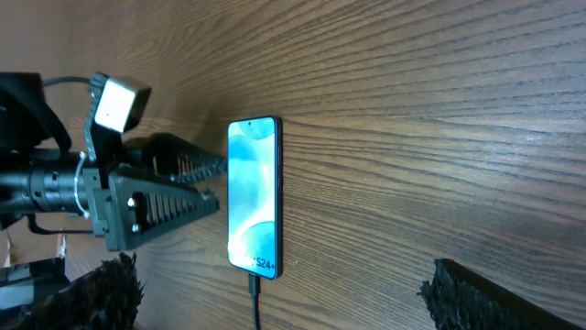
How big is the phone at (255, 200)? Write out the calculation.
Real size ~ 15.6 cm
Edges: (255, 118), (255, 273)
Size in pixels = 273 - 118 = 155 px
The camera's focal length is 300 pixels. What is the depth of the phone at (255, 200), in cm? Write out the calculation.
Depth = focal length * real size / size in pixels = 300 * 15.6 / 155 = 30.2 cm
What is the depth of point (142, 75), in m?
0.49
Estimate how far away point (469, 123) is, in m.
0.19
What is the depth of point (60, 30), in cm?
76.2
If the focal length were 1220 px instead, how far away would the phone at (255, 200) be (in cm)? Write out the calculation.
Depth = focal length * real size / size in pixels = 1220 * 15.6 / 155 = 122.8 cm
